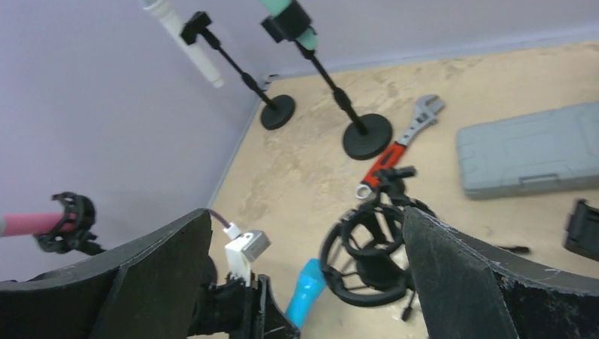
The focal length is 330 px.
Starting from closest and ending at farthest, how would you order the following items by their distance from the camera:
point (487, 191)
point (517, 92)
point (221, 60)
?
point (487, 191) → point (517, 92) → point (221, 60)

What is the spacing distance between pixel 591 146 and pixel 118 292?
1.816ft

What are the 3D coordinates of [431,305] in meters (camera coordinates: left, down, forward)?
(-0.048, 0.050, 0.117)

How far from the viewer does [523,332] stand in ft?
0.222

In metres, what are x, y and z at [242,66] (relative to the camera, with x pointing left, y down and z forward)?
(0.169, -0.307, 0.982)

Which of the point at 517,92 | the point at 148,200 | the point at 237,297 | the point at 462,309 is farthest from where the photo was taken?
the point at 148,200

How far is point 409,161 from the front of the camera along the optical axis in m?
0.609

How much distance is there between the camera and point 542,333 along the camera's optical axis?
0.204ft

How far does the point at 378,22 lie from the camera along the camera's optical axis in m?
0.709

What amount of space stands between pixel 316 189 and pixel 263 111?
325 mm

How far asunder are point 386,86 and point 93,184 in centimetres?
67.1

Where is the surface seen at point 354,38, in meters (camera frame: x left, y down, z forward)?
(-0.131, -0.309, 0.772)

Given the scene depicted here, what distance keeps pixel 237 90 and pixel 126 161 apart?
0.376m

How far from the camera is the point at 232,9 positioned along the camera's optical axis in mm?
840

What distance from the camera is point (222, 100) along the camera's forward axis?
0.935 m

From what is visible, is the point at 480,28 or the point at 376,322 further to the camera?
the point at 480,28

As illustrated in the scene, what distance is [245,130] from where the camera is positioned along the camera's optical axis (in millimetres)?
964

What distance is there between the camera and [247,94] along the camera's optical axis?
39.39 inches

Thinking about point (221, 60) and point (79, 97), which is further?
point (221, 60)

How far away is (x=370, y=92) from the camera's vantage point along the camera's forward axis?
29.63 inches

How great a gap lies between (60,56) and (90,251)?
1.260 feet

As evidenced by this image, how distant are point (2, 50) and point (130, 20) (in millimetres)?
246
